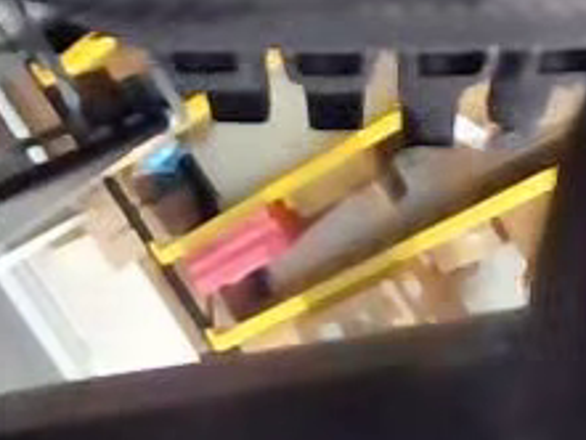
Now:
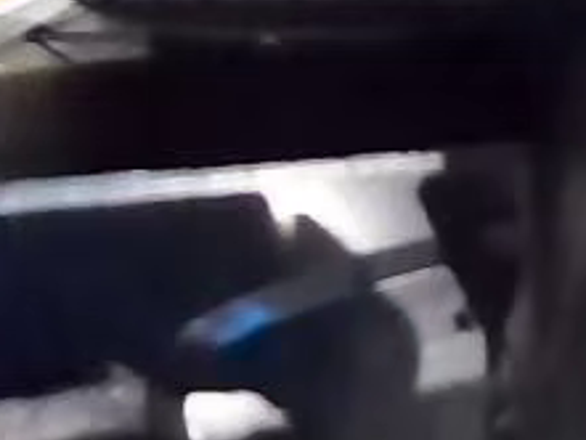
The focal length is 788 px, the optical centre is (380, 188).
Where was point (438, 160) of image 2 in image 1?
moved
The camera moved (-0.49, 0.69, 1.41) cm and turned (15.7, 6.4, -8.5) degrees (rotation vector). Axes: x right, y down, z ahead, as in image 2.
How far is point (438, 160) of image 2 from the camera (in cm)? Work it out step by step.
In image 1: it moved, so can't triangulate
Estimated depth ≈ 8.1 cm
